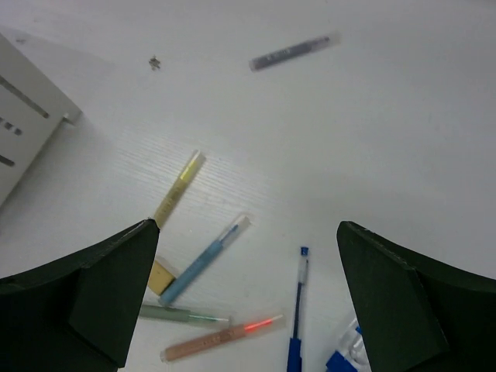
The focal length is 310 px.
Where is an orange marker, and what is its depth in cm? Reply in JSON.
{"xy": [176, 352], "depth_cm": 28.0}
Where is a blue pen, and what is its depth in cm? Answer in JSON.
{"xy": [240, 224], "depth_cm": 31.7}
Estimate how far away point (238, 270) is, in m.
0.303
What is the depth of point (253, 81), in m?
0.371
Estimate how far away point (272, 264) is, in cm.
30.3
